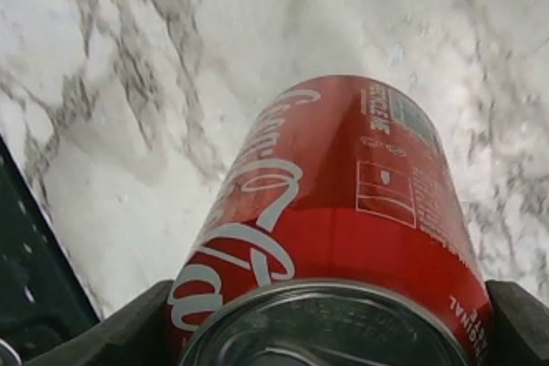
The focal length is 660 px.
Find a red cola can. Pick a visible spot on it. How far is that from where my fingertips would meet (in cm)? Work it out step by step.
Where the fingertips would meet: pixel (335, 291), depth: about 14.9 cm
Red cola can: pixel (331, 311), depth: about 11.0 cm
Forward = object depth - fingertip depth = 11.0 - 14.9 = -3.9 cm
Right of the fingertips: about 0.1 cm
Down from the fingertips: about -0.1 cm
Straight-line distance = sqrt(forward^2 + right^2 + down^2) = sqrt((-3.9)^2 + 0.1^2 + (-0.1)^2) = 3.9 cm
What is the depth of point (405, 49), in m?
0.267
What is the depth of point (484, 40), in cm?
26.8
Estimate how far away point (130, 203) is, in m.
0.279
